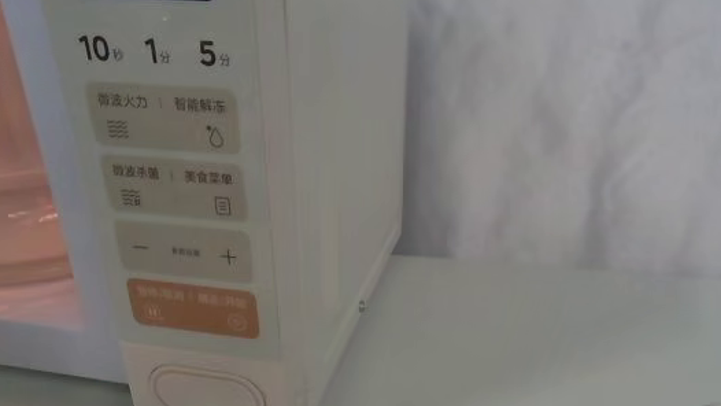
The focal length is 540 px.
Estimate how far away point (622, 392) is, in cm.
33.3
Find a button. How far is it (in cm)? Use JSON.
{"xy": [207, 398], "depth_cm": 25.1}
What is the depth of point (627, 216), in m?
0.53
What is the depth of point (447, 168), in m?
0.54
